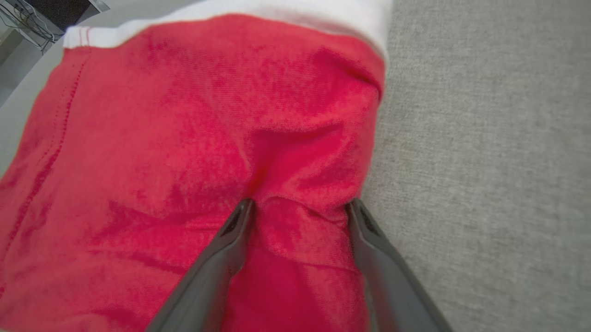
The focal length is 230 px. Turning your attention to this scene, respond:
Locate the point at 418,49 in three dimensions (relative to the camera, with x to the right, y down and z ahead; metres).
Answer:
(0.067, -0.063, 0.124)

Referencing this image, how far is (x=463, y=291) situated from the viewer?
0.243 ft

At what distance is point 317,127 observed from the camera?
0.282 feet

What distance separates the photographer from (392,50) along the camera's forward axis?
0.128 m

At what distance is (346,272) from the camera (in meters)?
0.082

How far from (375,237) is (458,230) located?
0.106 ft

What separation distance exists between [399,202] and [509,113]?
0.063 m

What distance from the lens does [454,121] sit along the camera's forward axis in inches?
3.94

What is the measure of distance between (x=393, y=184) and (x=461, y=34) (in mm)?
98

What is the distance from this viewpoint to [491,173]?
87 millimetres

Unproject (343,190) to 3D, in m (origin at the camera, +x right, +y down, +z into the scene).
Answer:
(0.019, 0.010, 0.088)

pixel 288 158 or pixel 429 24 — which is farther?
pixel 429 24

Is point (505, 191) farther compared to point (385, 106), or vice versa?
point (385, 106)

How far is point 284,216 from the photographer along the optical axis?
9.1 cm

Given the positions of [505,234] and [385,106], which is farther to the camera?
[385,106]

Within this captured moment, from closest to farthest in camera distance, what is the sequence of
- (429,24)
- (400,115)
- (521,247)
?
(521,247)
(400,115)
(429,24)

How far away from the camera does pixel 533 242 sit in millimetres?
74

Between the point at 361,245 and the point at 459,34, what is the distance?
0.128 metres

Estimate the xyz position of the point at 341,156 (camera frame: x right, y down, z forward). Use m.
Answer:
(0.017, -0.003, 0.085)

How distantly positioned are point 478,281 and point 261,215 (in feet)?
0.264

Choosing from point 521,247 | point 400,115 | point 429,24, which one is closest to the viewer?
point 521,247

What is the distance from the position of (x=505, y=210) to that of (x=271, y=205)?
0.283 feet

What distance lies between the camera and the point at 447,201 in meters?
0.087
